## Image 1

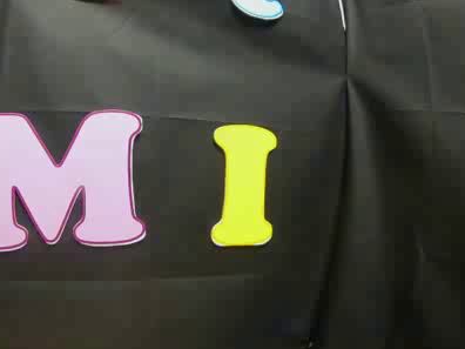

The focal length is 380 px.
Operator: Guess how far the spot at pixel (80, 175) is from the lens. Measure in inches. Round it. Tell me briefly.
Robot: Close to 29 inches.
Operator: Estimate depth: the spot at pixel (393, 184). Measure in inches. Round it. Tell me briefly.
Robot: Around 39 inches.
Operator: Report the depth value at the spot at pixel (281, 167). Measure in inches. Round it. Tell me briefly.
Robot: The spot at pixel (281, 167) sits about 37 inches away.
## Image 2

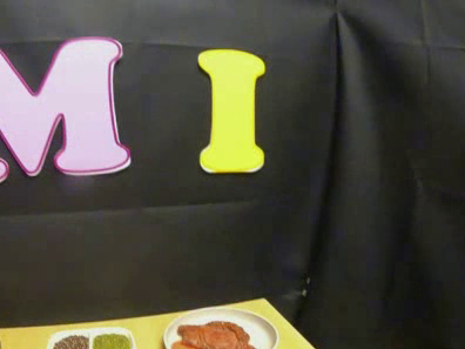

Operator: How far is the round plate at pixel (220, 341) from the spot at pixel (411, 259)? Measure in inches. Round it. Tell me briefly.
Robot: It comes to 22 inches.
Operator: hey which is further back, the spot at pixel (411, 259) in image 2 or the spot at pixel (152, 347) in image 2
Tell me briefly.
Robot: That's the spot at pixel (411, 259) in image 2.
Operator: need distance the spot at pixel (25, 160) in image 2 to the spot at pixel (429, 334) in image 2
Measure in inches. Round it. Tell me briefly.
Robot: I get 41 inches.
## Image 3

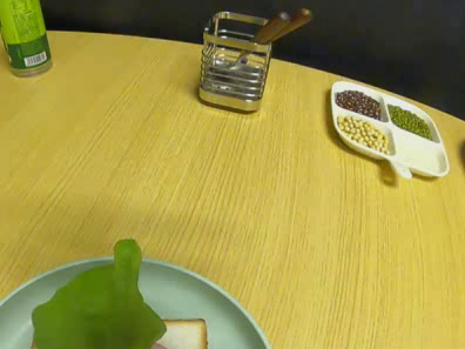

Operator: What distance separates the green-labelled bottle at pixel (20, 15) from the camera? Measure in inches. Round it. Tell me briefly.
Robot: Close to 16 inches.
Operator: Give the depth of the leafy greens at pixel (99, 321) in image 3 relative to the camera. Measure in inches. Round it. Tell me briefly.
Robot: Approximately 6 inches.
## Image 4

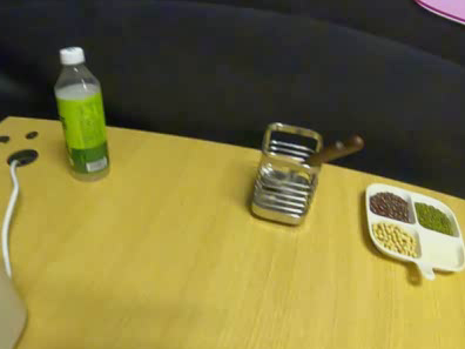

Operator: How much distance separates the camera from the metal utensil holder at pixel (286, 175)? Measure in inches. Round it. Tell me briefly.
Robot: It's about 19 inches away.
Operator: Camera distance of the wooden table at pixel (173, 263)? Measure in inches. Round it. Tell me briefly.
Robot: Close to 17 inches.
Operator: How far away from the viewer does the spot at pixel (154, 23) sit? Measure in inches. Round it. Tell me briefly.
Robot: Depth: 24 inches.
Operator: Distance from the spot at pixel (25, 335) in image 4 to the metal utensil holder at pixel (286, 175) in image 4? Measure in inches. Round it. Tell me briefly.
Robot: Close to 14 inches.
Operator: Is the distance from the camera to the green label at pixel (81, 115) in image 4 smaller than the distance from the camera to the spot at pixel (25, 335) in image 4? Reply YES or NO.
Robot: NO
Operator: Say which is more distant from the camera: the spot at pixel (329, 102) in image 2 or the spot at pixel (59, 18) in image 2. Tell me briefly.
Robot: The spot at pixel (329, 102) in image 2 is the more distant one.
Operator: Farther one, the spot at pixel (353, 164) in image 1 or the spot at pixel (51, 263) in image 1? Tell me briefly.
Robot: It would be the spot at pixel (353, 164) in image 1.
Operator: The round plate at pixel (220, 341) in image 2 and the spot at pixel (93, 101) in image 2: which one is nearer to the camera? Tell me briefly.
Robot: The round plate at pixel (220, 341) in image 2 is in front.
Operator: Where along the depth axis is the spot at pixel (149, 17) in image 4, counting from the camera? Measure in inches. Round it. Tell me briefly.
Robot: It's 23 inches away.
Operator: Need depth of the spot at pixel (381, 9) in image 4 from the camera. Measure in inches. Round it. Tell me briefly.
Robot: Its depth is about 21 inches.
